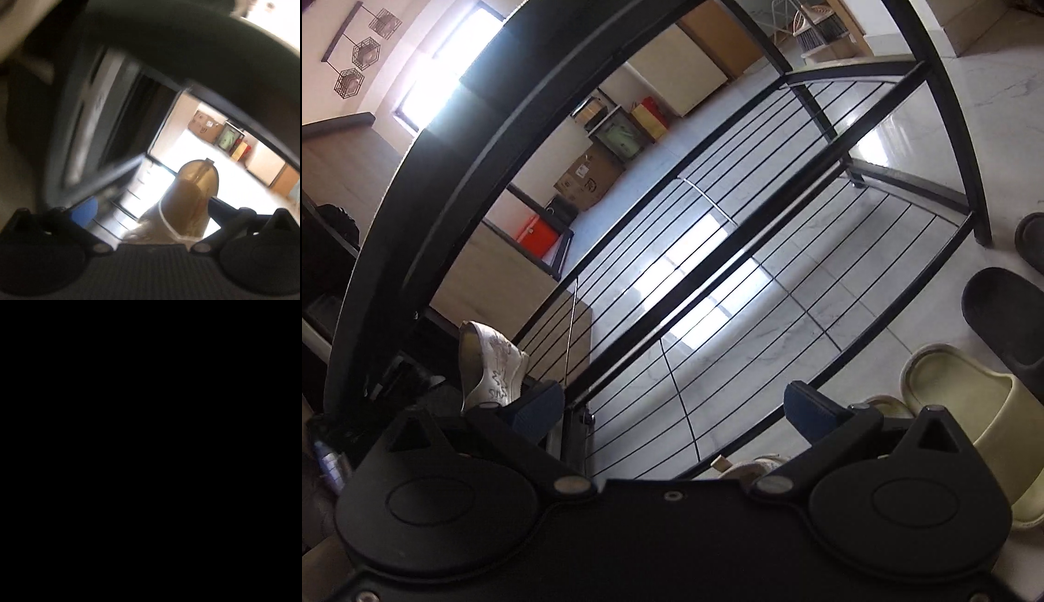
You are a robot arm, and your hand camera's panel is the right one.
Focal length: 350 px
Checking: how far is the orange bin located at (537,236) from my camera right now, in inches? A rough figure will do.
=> 107 inches
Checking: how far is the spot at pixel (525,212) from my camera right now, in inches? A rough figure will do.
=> 104 inches
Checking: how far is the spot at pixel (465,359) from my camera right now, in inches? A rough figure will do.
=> 17 inches
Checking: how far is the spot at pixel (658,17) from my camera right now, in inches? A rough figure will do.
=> 14 inches
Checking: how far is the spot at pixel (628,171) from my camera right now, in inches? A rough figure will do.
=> 97 inches
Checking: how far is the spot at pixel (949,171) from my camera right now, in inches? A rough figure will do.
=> 16 inches
